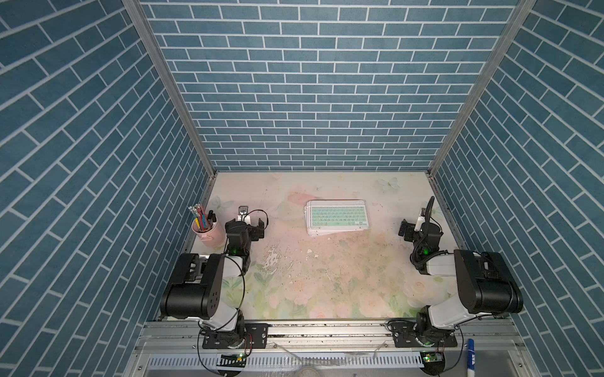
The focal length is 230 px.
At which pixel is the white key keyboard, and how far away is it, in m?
(311, 232), 0.986 m
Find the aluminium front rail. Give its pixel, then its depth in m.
(498, 336), 0.773 m
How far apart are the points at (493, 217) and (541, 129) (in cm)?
33.2
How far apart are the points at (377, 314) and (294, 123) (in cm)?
83.0
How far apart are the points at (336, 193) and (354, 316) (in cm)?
55.3
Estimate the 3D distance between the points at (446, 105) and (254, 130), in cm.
85.0
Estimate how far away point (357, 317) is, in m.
0.796
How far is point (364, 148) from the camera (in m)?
1.157
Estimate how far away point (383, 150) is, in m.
1.171
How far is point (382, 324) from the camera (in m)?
0.788
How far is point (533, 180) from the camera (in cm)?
70.3
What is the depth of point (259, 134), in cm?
109.5
